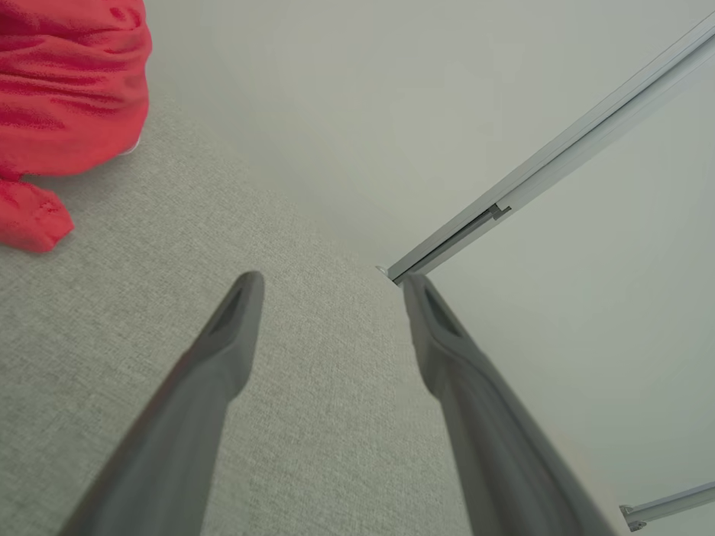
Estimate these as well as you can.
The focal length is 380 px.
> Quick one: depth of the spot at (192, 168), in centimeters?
About 31.2 centimetres from the camera.
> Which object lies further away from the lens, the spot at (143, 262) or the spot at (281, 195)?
The spot at (281, 195) is the farther one.
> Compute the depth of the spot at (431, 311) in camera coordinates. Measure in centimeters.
About 8.9 centimetres from the camera.
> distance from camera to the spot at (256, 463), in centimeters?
The spot at (256, 463) sits about 19.5 centimetres away.
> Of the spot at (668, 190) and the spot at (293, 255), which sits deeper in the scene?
I'd go with the spot at (668, 190).
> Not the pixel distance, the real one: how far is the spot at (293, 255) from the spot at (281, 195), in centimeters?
The distance is about 9.4 centimetres.
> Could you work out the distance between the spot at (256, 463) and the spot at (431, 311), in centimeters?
About 15.7 centimetres.
